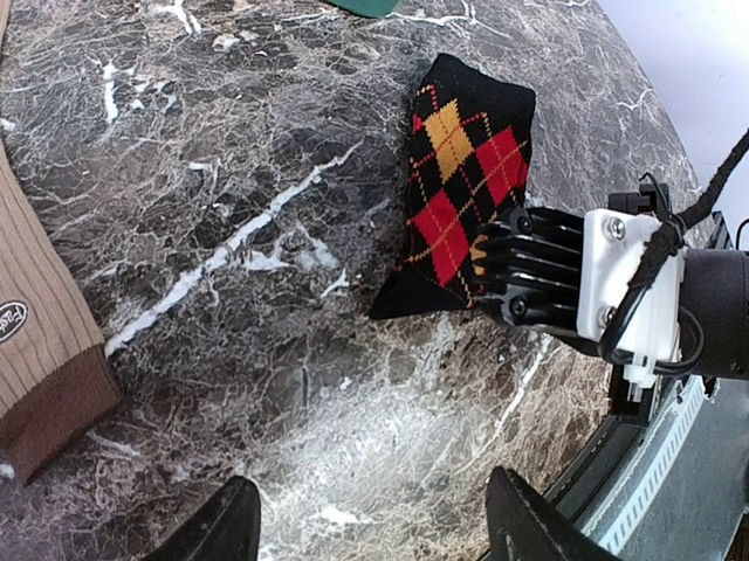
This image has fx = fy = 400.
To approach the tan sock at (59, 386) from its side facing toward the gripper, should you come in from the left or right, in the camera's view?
right
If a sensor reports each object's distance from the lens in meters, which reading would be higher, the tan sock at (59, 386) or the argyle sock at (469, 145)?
the argyle sock
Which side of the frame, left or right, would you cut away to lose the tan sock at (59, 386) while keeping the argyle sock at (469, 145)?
left
